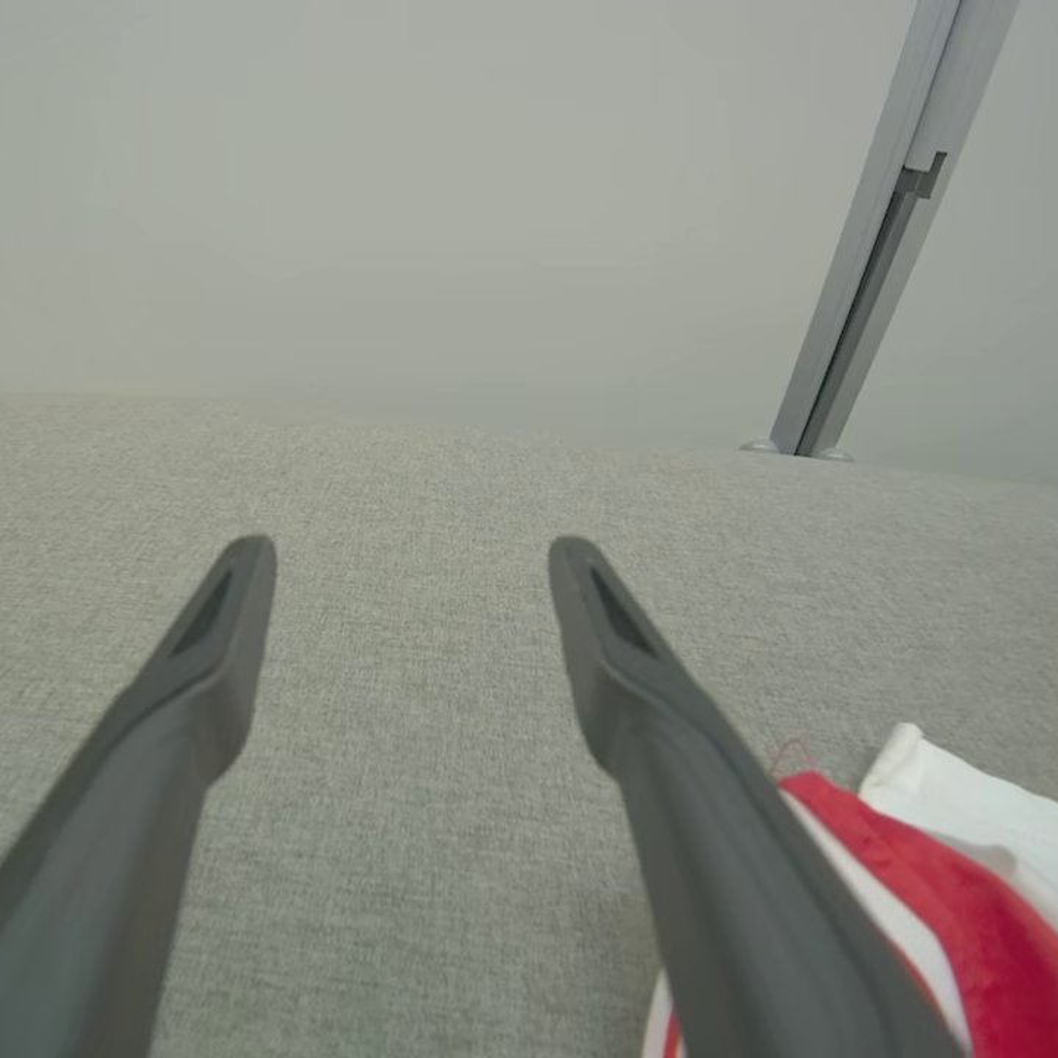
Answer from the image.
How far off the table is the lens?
~168 millimetres
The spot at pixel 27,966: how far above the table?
~108 millimetres
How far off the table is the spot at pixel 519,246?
~27 millimetres
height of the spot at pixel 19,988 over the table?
~108 millimetres
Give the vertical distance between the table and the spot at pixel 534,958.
~0 millimetres
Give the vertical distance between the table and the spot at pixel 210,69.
~149 millimetres
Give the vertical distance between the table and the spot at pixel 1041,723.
~0 millimetres
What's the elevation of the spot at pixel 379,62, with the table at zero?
~158 millimetres
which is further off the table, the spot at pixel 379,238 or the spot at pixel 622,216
The spot at pixel 622,216
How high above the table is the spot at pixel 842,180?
~95 millimetres
